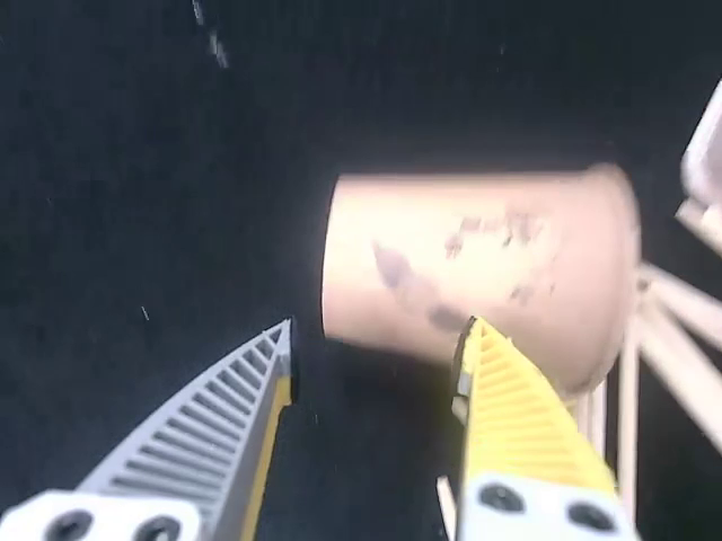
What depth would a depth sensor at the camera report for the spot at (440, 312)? approximately 15.1 cm
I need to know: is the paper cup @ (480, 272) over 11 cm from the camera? yes
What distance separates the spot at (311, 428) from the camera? approximately 19.9 cm
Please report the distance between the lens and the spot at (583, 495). approximately 7.7 cm
